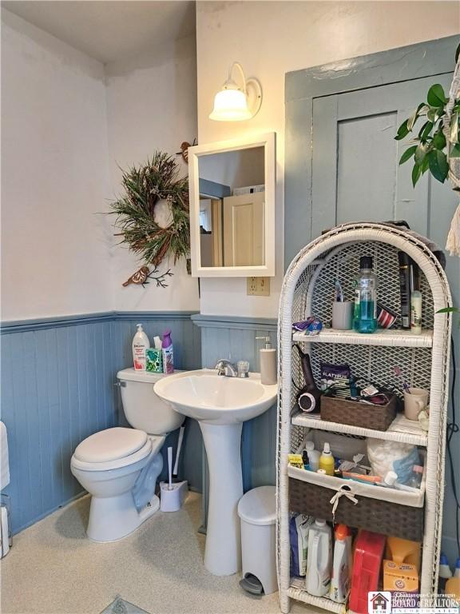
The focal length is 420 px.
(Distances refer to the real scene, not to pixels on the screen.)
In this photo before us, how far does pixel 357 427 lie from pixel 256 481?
0.74 meters

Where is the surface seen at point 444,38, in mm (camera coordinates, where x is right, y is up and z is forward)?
(753, 941, 1481)

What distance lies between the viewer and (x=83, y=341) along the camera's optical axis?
243 centimetres

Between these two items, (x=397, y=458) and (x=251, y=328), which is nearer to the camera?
(x=397, y=458)

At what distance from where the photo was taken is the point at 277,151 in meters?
1.80

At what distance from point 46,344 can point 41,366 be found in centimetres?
11

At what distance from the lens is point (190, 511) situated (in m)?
2.28

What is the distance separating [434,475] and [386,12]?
5.36 ft

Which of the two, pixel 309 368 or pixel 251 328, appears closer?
pixel 309 368

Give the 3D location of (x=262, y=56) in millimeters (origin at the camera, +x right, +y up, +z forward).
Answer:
(139, 1078, 1817)

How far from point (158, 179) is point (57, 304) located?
0.89m

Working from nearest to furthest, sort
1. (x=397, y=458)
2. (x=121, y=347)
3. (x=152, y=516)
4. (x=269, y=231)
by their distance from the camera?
(x=397, y=458), (x=269, y=231), (x=152, y=516), (x=121, y=347)

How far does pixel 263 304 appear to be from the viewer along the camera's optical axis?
1.91 metres

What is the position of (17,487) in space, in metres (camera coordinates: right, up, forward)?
(-1.05, -0.89, 2.08)

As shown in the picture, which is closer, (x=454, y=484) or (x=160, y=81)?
(x=454, y=484)

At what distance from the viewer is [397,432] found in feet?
4.52

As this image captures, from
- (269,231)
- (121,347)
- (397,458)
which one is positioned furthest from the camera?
(121,347)

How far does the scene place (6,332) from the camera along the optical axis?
2021 millimetres

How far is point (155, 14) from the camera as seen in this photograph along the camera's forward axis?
207 cm

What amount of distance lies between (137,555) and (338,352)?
130 centimetres

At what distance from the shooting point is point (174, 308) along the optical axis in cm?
245

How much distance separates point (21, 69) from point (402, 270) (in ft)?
6.69

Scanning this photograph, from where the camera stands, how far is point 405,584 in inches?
54.4
